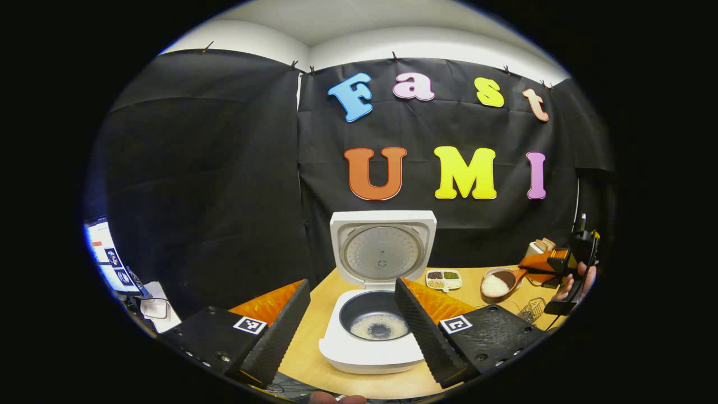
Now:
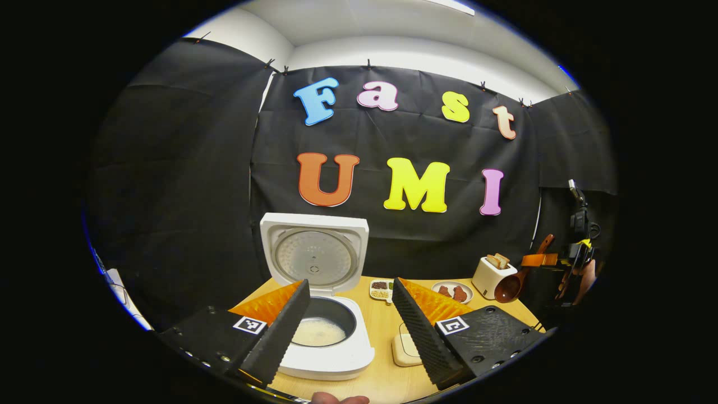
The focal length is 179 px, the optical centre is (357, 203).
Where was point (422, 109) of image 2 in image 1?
[458, 96]
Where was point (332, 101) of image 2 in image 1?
[368, 95]
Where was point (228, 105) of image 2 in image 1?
[262, 110]
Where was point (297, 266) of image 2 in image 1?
[364, 262]
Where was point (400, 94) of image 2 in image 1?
[434, 83]
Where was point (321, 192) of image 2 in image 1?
[372, 186]
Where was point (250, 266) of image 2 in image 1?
[305, 266]
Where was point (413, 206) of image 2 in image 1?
[464, 194]
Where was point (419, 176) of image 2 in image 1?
[467, 163]
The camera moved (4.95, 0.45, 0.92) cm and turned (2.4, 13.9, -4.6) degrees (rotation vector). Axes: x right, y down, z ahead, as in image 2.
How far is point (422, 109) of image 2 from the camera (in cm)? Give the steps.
Same point in image 1: (458, 96)
Lens distortion: too large to triangulate
Depth ≈ 78.4 cm
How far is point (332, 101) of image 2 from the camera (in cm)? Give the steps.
Same point in image 1: (368, 95)
Lens distortion: too large to triangulate
Depth ≈ 82.1 cm
